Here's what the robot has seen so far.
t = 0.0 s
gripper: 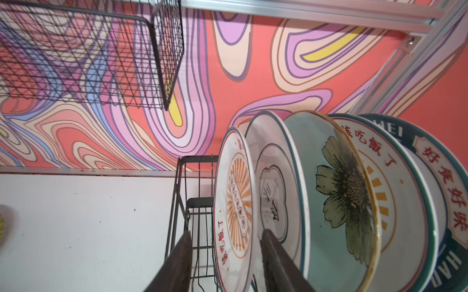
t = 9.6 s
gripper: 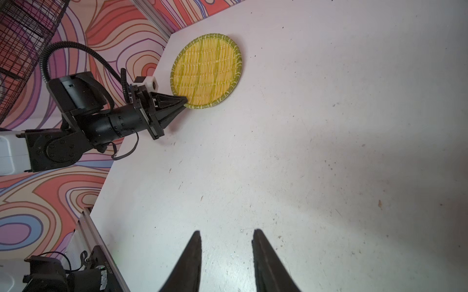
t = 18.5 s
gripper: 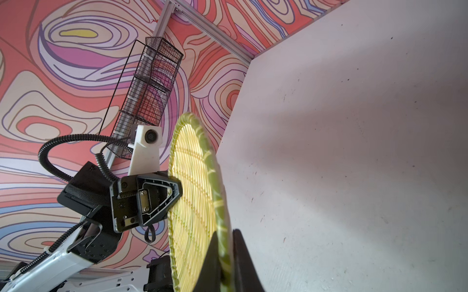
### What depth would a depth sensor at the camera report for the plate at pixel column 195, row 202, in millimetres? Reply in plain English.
167 millimetres from the camera.

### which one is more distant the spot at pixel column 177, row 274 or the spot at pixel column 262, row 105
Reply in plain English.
The spot at pixel column 262, row 105 is the farther one.

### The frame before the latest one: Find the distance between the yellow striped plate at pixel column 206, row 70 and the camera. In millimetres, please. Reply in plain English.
Around 425 millimetres.

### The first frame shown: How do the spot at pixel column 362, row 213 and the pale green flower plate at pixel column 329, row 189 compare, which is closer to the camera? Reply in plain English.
The spot at pixel column 362, row 213.

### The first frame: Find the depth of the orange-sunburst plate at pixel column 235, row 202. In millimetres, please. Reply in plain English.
About 201 millimetres.

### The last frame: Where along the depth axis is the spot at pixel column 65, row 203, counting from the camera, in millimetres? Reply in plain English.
254 millimetres.

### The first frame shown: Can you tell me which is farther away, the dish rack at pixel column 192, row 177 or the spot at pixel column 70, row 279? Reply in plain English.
It would be the dish rack at pixel column 192, row 177.

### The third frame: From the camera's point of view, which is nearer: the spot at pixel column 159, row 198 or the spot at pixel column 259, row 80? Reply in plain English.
Looks like the spot at pixel column 159, row 198.

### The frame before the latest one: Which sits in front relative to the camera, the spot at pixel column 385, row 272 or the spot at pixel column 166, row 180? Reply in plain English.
The spot at pixel column 385, row 272, it seems.

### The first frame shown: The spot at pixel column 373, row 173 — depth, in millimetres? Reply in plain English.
Its depth is about 169 millimetres.

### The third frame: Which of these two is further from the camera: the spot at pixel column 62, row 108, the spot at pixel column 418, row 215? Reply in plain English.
The spot at pixel column 62, row 108 sits farther back.

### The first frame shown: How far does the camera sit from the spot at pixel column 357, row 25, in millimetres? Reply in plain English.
I'd estimate 270 millimetres.

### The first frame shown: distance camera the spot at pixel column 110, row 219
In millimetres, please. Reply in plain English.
450 millimetres or so.

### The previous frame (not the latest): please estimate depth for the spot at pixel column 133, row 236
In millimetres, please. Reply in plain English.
Maybe 378 millimetres.

